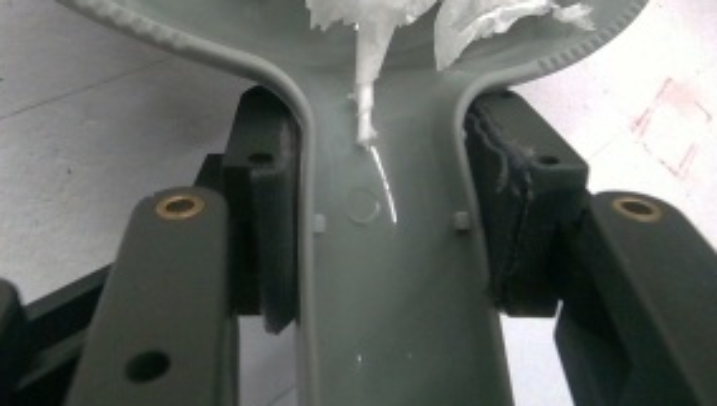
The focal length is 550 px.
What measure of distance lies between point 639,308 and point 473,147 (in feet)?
0.133

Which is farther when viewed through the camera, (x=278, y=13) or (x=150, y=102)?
(x=150, y=102)

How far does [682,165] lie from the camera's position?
0.210 metres

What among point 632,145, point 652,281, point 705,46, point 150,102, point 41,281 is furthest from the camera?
point 705,46

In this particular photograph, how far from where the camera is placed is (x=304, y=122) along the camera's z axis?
9.1 centimetres

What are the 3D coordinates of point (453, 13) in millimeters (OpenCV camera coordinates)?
(18, -37, 106)

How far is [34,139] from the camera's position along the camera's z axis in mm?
132

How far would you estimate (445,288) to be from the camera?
84 mm

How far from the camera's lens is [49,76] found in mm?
138

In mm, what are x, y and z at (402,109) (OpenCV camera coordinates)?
(8, -17, 99)

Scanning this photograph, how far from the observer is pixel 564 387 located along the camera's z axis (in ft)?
0.517

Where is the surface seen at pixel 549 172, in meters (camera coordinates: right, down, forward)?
(0.027, -0.004, 0.077)

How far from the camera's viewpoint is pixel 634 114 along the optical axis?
0.692 ft

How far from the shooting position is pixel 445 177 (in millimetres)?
93

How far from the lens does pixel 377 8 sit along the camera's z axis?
102 millimetres

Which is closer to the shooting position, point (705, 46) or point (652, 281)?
point (652, 281)

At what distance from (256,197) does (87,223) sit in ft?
0.238

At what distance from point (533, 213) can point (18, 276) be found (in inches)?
4.31

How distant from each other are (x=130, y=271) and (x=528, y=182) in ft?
0.176

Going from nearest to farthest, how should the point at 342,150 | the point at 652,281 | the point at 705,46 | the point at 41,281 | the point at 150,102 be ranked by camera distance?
the point at 652,281, the point at 342,150, the point at 41,281, the point at 150,102, the point at 705,46

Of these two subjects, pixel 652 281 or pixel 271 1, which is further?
pixel 271 1

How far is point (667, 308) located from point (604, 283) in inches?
0.40

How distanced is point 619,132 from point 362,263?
15.6cm
